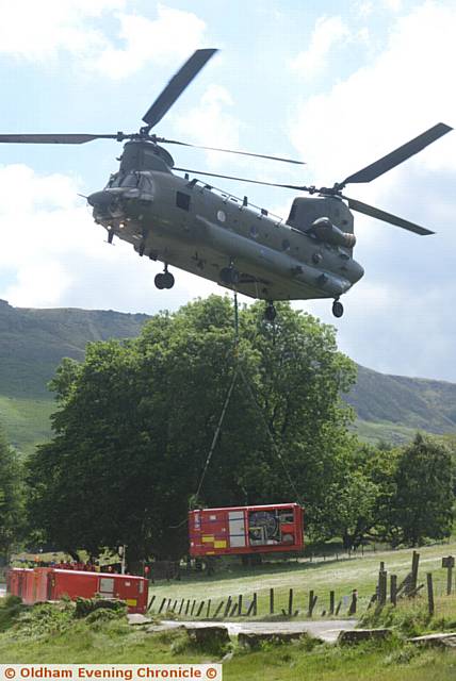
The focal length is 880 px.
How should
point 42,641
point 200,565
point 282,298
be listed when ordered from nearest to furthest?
point 42,641
point 282,298
point 200,565

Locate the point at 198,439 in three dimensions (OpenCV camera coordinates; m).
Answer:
(-2.10, 7.14, 62.84)

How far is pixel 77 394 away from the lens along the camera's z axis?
70312mm

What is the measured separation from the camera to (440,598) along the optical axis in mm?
24875

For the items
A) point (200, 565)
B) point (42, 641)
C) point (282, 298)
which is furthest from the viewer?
point (200, 565)

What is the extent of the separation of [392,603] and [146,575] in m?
26.9

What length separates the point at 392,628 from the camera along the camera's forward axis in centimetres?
2072

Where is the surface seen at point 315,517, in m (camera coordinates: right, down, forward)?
(6.41, 12.94, 63.97)

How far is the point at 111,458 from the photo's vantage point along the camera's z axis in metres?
65.4

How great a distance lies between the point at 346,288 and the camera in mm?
35812

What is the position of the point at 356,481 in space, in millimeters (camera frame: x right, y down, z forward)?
(10062, 11064, 68750)

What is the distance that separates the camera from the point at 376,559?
180ft

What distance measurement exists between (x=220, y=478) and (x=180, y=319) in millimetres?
14384

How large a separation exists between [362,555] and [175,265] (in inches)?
1723

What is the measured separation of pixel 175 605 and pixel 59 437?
3109cm

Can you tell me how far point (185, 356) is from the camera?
205 feet

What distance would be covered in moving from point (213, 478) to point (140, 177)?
127 ft

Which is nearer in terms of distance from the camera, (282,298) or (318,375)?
(282,298)

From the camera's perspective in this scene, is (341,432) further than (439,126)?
Yes

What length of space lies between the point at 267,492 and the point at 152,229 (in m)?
36.0

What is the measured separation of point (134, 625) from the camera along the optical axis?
86.1 ft

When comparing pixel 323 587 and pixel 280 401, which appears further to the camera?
pixel 280 401

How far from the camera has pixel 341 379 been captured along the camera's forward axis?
68.9 metres
